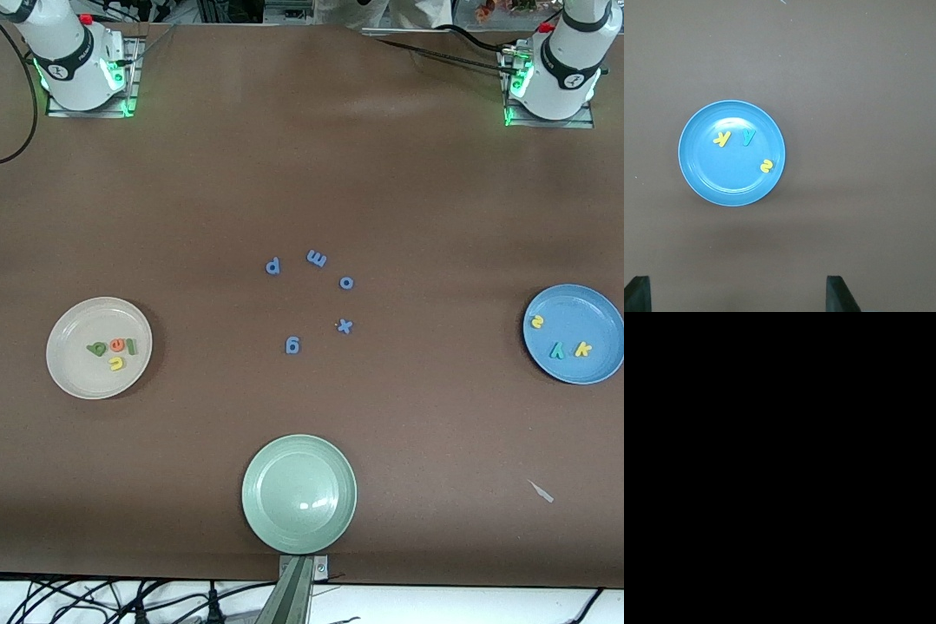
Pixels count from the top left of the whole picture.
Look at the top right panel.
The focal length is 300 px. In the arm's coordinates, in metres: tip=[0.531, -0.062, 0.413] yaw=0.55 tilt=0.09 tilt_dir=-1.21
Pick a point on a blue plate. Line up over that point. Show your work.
Blue plate: pixel (717, 178)
Spot straight below the gripper: (756, 163)
Error right in the picture ~ -0.076 m
Error up in the picture ~ -0.028 m
Picture right, in the arm's axes = (cos(yaw), sin(yaw)) = (cos(0.55), sin(0.55)) = (0.853, 0.523)
Picture up, in the arm's axes = (-sin(yaw), cos(yaw)) = (-0.523, 0.853)
Move = error right * picture right + error up * picture up = -0.076 * (0.853, 0.523) + (-0.028) * (-0.523, 0.853) = (-0.050, -0.064) m
Goal = tip + move = (0.531, -0.062) + (-0.050, -0.064) = (0.481, -0.126) m
Distance to move = sqrt((-0.050)**2 + (-0.064)**2) = 0.081 m
Lined up before moving (within 0.02 m)? 0.081 >= 0.02, so no
